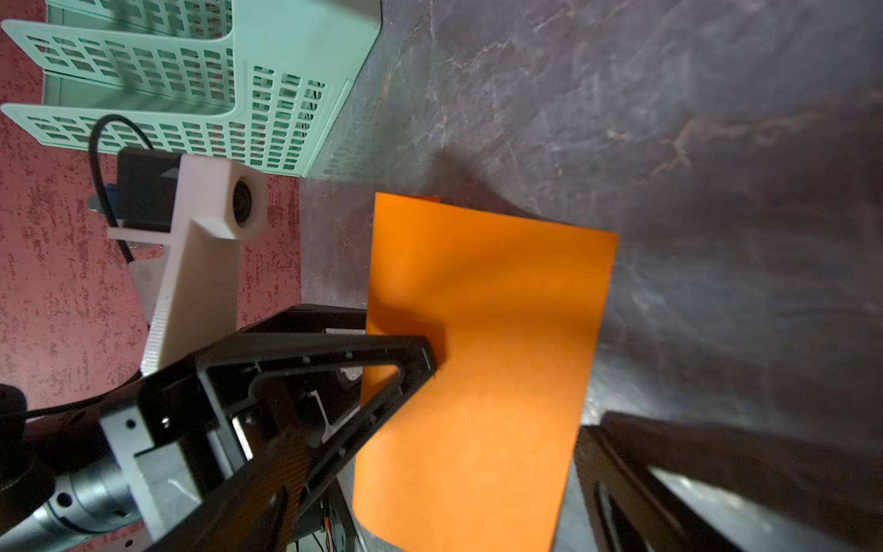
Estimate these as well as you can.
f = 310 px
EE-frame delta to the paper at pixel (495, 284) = right 0.021 m / up 0.032 m / forward 0.039 m
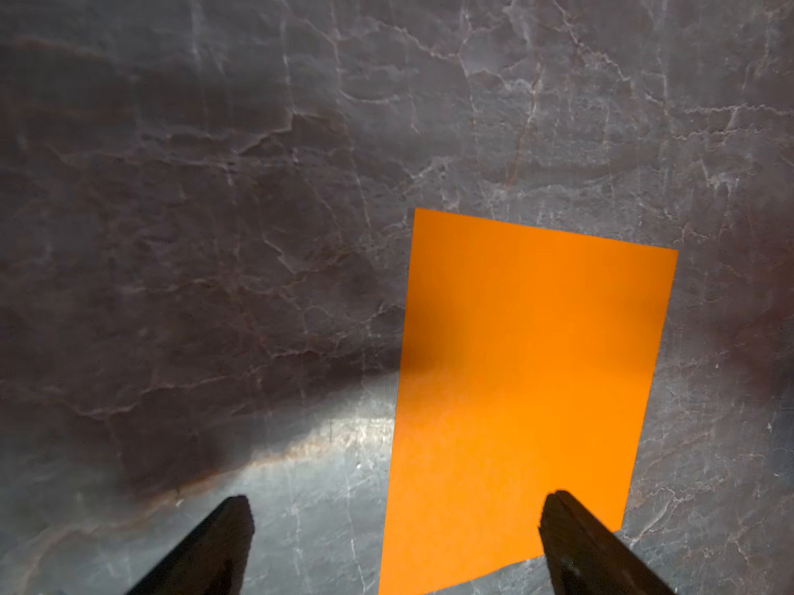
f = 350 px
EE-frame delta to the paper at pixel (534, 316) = right 0.057 m / up 0.020 m / forward 0.067 m
